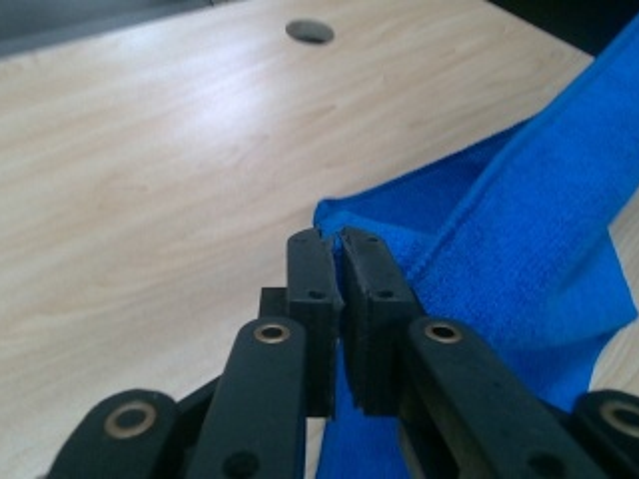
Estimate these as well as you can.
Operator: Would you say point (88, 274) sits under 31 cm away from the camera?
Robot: Yes.
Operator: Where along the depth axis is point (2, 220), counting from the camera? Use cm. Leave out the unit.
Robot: 24.0
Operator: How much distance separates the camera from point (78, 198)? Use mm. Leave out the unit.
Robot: 260
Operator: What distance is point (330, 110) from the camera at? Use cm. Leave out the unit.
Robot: 35.6
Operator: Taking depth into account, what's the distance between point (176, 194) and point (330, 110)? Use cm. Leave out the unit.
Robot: 15.1
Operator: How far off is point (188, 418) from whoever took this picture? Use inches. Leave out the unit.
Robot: 2.4
